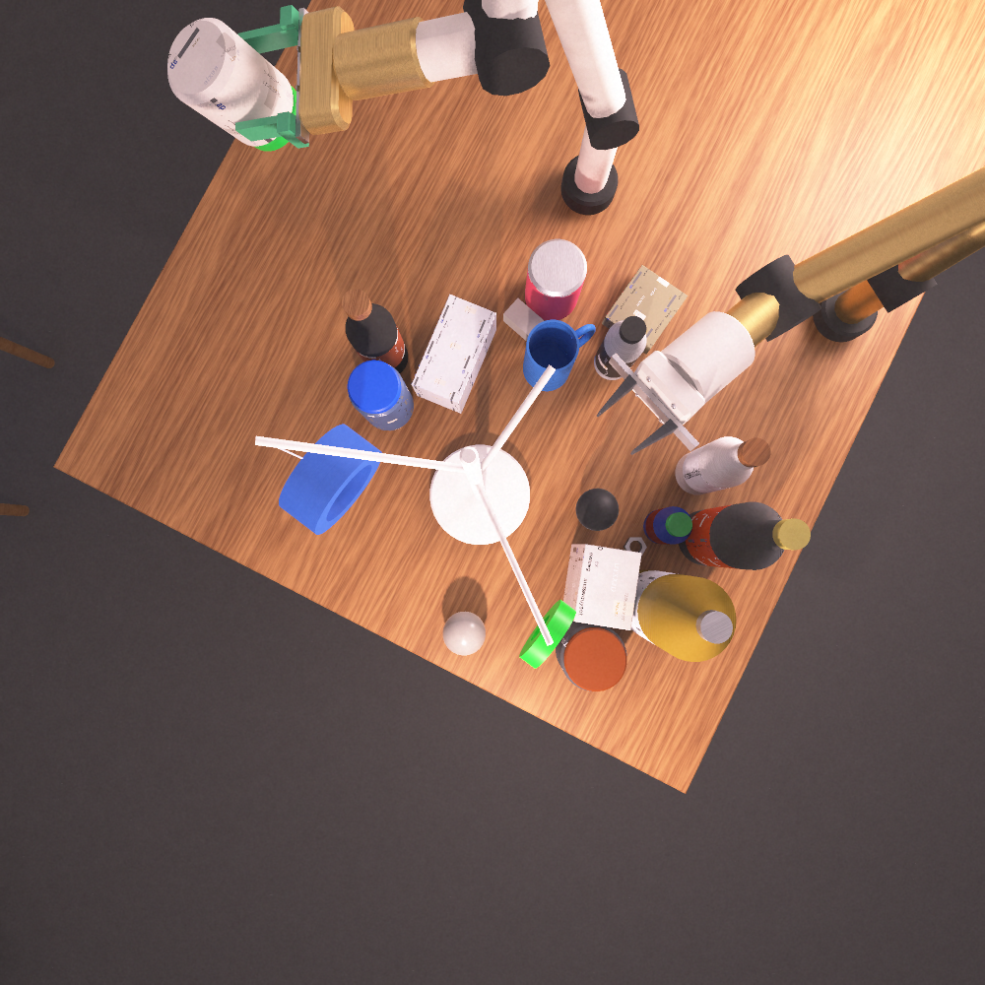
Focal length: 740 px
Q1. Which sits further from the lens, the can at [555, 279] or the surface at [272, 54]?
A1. The surface at [272, 54] sits farther back.

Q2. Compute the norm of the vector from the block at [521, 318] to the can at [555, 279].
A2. The distance is about 9.1 centimetres.

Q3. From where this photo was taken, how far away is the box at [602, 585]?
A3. Maybe 84.9 centimetres.

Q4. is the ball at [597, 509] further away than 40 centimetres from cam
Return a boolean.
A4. true

